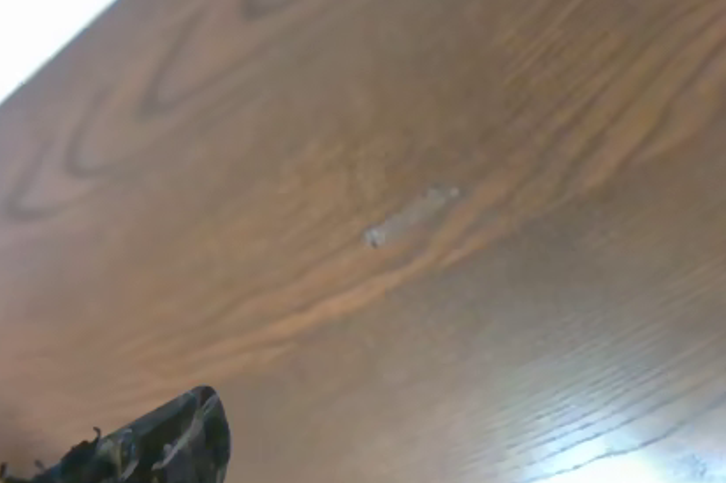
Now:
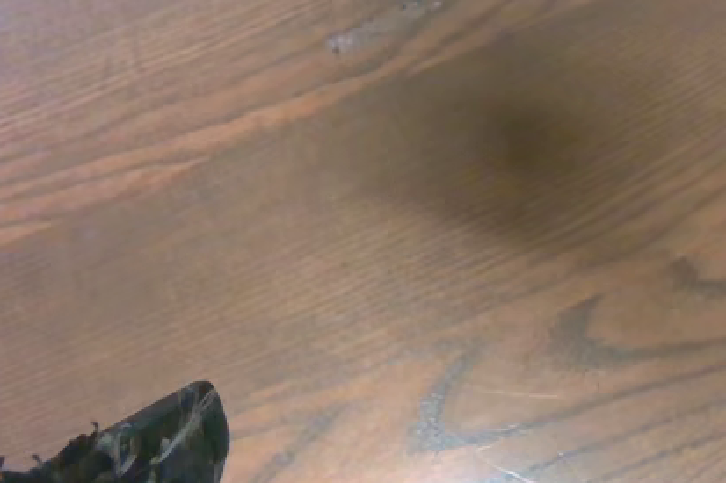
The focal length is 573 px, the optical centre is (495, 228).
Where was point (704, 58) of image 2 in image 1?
[723, 246]
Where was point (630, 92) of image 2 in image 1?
[645, 285]
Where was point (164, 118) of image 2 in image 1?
[256, 308]
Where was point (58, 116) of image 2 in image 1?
[184, 305]
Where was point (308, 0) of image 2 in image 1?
[344, 191]
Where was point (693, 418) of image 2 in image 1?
out of view
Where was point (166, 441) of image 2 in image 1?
on the gripper
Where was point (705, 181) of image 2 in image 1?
[719, 381]
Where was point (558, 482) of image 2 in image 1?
out of view
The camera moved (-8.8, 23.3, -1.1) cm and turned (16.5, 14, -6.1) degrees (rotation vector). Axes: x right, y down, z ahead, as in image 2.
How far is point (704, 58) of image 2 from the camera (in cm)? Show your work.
Same point in image 1: (723, 246)
Lens distortion: small
With the camera's turn undone = (723, 246) rotated by (-16.5, -14, 6.1) degrees = (568, 428)
Parallax in y = 428 - 58 = 370 px
Pixels from centre = 428 - 228 = 200 px
Depth = (focal length × move down - pixels from centre × move ahead) / parallax = (573 × 23.3 - 200 × (-1.1)) / 370 = (13350.9 - (-220)) / 370 = 13570.9 / 370 = 36.7 cm
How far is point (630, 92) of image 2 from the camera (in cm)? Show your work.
Same point in image 1: (645, 285)
Lens distortion: small
With the camera's turn undone = (645, 285) rotated by (-16.5, -14, 6.1) degrees = (491, 466)
Parallax in y = 466 - 92 = 374 px
Pixels from centre = 466 - 228 = 238 px
Depth = (focal length × move down - pixels from centre × move ahead) / parallax = (573 × 23.3 - 238 × (-1.1)) / 374 = (13350.9 - (-261.8)) / 374 = 13612.7 / 374 = 36.4 cm
